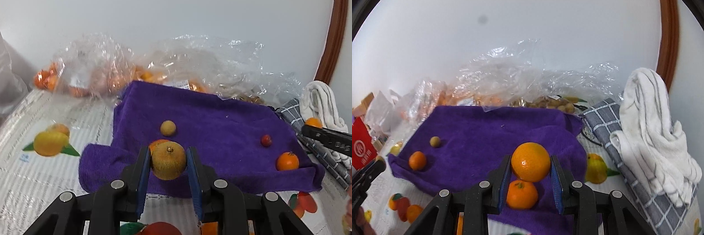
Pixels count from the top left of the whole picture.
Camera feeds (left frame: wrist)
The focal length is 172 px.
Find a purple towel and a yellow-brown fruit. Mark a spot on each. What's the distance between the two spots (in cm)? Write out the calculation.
Purple towel: at (212, 120), depth ≈ 32.9 cm
Yellow-brown fruit: at (169, 159), depth ≈ 10.9 cm
Offset in the image plane ≈ 8.8 cm
Depth offset = 32.9 − 10.9 = 22.0 cm
Straight-line distance = √(offset in the image plane² + depth offset²) = √(8.8² + 22.0²) = 23.7 cm
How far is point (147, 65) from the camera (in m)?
0.354
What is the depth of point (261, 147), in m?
0.286
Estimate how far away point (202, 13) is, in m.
0.375
